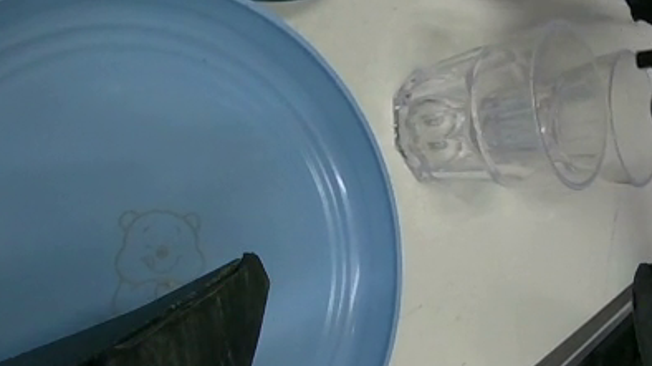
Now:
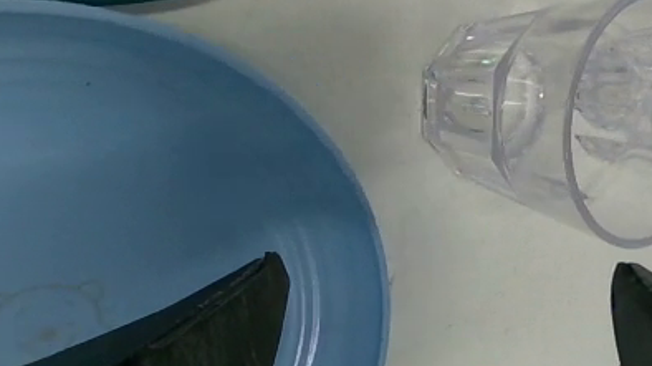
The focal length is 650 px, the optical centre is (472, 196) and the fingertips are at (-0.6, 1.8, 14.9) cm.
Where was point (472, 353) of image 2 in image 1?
[437, 334]
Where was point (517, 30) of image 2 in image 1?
[467, 63]
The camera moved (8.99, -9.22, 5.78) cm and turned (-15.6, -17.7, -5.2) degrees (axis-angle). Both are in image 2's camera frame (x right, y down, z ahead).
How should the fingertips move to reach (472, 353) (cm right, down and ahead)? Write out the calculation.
In image 1: (437, 334)
Lens distortion: small
Without the rotation = (437, 334) rotated by (15.6, 17.7, 5.2) degrees = (637, 161)
Shift in y = 161 - 353 = -192 px
Pixels from centre = 161 - 196 = -35 px
Depth = (focal length × move down - pixels from centre × move ahead) / shift = (650 × (-9.22) - (-35) × 5.78) / (-192) = (-5993 - (-202.3)) / (-192) = -5790.7 / (-192) = 30.2 cm
Right of the camera = (x - centre x) × depth / focal length = (472 - 472) × 30.2 / 650 = 0.0 cm
Down from the camera = (y - centre y) × depth / focal length = (353 - 196) × 30.2 / 650 = 7.3 cm
Offset = (right, down, depth) - fingertips = (0.0, 7.3, 30.2) - (-0.6, 1.8, 14.9) = (0.6, 5.5, 15.3) cm
Between the fingers? no
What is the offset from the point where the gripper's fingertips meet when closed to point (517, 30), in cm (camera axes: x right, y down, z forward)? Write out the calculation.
In image 1: (467, 63)
Lens distortion: small
Without the rotation = (467, 63) rotated by (15.6, 17.7, 5.2) degrees = (709, -142)
Shift in x = 709 - 517 = 192 px
Pixels from centre = 709 - 472 = 237 px
Depth = (focal length × move right - pixels from centre × move ahead) / shift = (650 × 8.99 - 237 × 5.78) / 192 = (5843.5 - 1369.86) / 192 = 4473.64 / 192 = 23.3 cm
Right of the camera = (x - centre x) × depth / focal length = (517 - 472) × 23.3 / 650 = 1.6 cm
Down from the camera = (y - centre y) × depth / focal length = (30 - 196) × 23.3 / 650 = -6.0 cm
Offset = (right, down, depth) - fingertips = (1.6, -6.0, 23.3) - (-0.6, 1.8, 14.9) = (2.2, -7.8, 8.4) cm
Between the fingers? no
